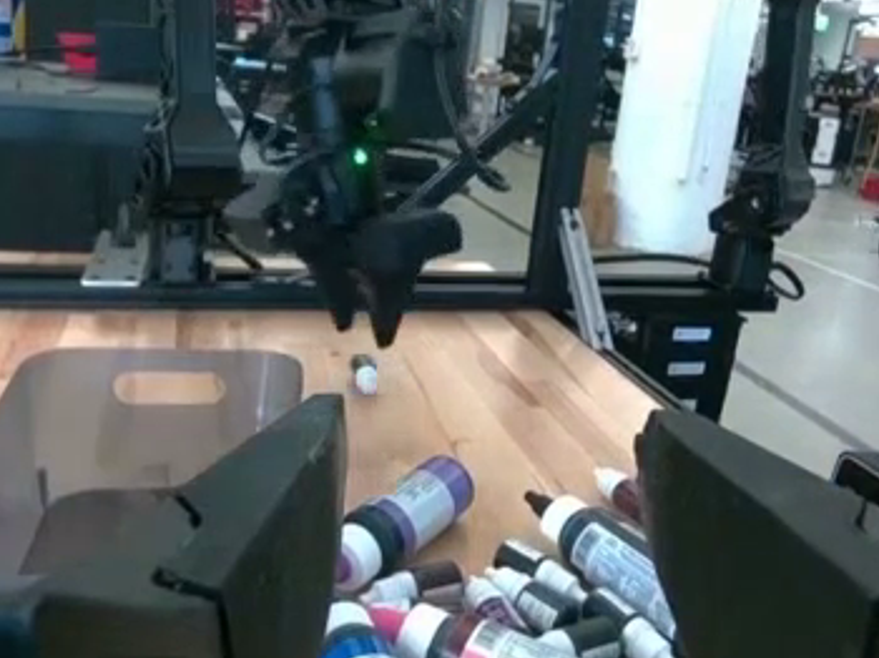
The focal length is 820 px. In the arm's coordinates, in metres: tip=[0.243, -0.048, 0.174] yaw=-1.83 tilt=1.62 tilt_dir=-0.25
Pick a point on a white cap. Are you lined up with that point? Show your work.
White cap: pixel (563, 506)
Going straight down, the gripper lands: below the picture
Gap right in the picture ≈ 0.080 m
Gap up in the picture ≈ 0.273 m
Picture right, in the arm's axes = (cos(yaw), sin(yaw)) = (cos(-1.83), sin(-1.83)) = (-0.256, -0.967)
Picture up, in the arm's axes = (-sin(yaw), cos(yaw)) = (0.967, -0.256)
Move = gap right × picture right + gap up × picture up = 0.080 × (-0.256, -0.967) + 0.273 × (0.967, -0.256) = (0.244, -0.147) m
New position = tip + move = (0.243, -0.048) + (0.244, -0.147) = (0.487, -0.195) m
Distance to move = √(0.244² + (-0.147)²) = 0.285 m
Lined up (within 0.02 m)? 0.285 ≥ 0.02, so no
